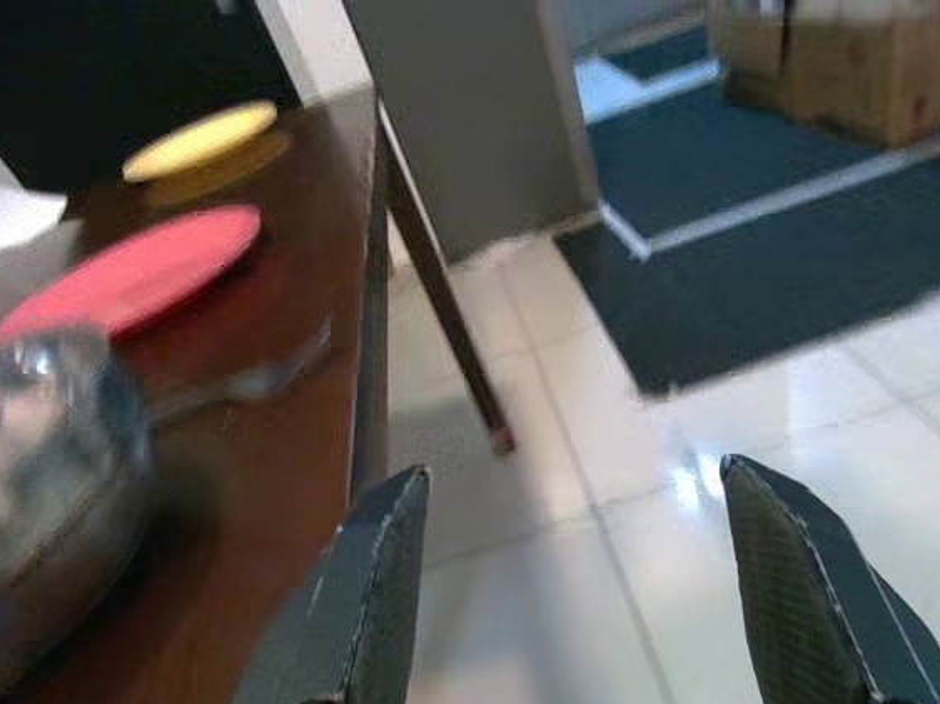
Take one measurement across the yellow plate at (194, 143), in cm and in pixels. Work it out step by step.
True size ≈ 21.3 cm
Edges: (124, 173), (276, 109)
Apparent size = √((276 − 124)² + (173 − 109)²) = 165 px
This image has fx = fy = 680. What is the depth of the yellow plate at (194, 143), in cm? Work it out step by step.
Depth = focal length × true size ÷ apparent size = 680 × 21.3 ÷ 165 = 87.8 cm
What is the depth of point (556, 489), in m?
1.143
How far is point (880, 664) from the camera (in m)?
0.065
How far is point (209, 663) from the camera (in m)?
0.199
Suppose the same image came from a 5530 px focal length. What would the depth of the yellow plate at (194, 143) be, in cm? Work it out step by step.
Depth = focal length × true size ÷ apparent size = 5530 × 21.3 ÷ 165 = 713.9 cm
